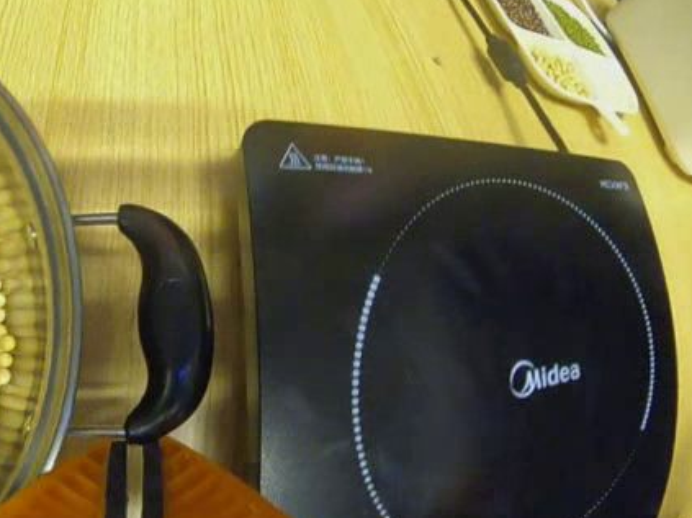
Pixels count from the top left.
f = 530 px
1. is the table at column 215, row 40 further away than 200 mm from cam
yep
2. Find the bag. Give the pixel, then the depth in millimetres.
I can't tell, because I don't see any bag.
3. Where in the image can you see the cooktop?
column 460, row 368
